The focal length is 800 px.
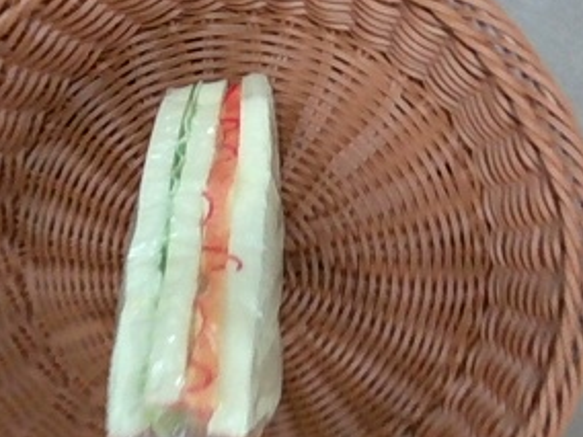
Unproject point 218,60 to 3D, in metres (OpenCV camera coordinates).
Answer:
(-0.032, -0.068, 0.345)

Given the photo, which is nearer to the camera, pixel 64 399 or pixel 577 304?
pixel 577 304

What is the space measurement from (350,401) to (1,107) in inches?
8.03

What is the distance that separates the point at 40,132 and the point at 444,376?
21.5cm

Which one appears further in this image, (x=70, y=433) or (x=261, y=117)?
(x=70, y=433)

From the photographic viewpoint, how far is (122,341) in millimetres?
266

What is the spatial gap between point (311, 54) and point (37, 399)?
0.673 feet

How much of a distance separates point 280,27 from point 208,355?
150 mm

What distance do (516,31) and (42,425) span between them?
0.885 feet

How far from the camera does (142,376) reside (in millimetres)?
260

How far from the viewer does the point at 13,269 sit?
0.37m

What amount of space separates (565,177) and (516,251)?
47 mm

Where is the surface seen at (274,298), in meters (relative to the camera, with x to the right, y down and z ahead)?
(-0.007, 0.030, 0.296)

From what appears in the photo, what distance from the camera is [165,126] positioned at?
318 millimetres

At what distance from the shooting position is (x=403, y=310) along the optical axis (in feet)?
1.17

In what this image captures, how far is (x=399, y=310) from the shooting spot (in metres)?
0.36

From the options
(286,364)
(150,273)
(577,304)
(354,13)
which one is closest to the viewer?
(150,273)

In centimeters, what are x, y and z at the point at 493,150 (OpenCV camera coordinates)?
(8.1, -2.7, 32.5)

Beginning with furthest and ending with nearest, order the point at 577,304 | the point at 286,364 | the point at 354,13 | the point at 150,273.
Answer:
the point at 286,364 → the point at 354,13 → the point at 577,304 → the point at 150,273

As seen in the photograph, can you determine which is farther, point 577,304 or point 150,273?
point 577,304

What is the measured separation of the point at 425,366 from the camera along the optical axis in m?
0.36

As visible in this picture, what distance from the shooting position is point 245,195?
0.960 ft

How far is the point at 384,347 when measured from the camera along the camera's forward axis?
361mm
